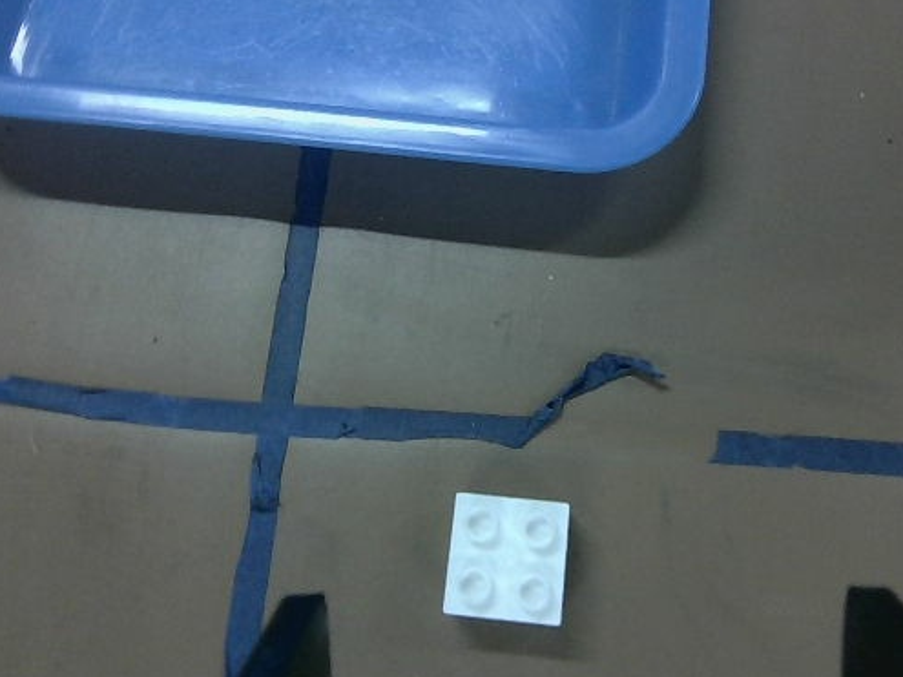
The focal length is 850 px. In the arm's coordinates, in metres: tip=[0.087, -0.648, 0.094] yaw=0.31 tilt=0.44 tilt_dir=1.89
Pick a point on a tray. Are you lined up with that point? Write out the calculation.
Tray: at (491, 15)
Spot straight below the gripper: (566, 608)
Error right in the picture ≈ -0.018 m
Error up in the picture ≈ 0.199 m
Picture right, in the arm's axes = (cos(yaw), sin(yaw)) = (cos(0.31), sin(0.31)) = (0.952, 0.305)
Picture up, in the arm's axes = (-sin(yaw), cos(yaw)) = (-0.305, 0.952)
Move = error right × picture right + error up × picture up = -0.018 × (0.952, 0.305) + 0.199 × (-0.305, 0.952) = (-0.078, 0.184) m
Goal = tip + move = (0.087, -0.648) + (-0.078, 0.184) = (0.009, -0.464) m
Length of the move = √((-0.078)² + 0.184²) = 0.200 m
Lined up (within 0.02 m)? 0.200 ≥ 0.02, so no
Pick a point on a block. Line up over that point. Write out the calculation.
Block: at (508, 542)
Spot straight below the gripper: (566, 608)
Error right in the picture ≈ -0.015 m
Error up in the picture ≈ 0.018 m
Picture right, in the arm's axes = (cos(yaw), sin(yaw)) = (cos(0.31), sin(0.31)) = (0.952, 0.305)
Picture up, in the arm's axes = (-sin(yaw), cos(yaw)) = (-0.305, 0.952)
Move = error right × picture right + error up × picture up = -0.015 × (0.952, 0.305) + 0.018 × (-0.305, 0.952) = (-0.020, 0.013) m
Goal = tip + move = (0.087, -0.648) + (-0.020, 0.013) = (0.067, -0.635) m
Length of the move = √((-0.020)² + 0.013²) = 0.024 m
Lined up before moving (within 0.02 m)? 0.024 ≥ 0.02, so no
